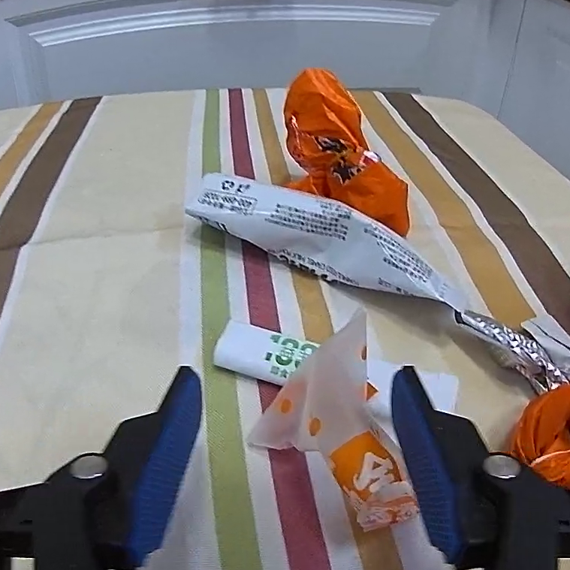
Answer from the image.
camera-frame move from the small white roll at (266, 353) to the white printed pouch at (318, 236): 2 centimeters to the right, 4 centimeters up and 4 centimeters forward
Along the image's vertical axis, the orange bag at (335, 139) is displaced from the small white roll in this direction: up.
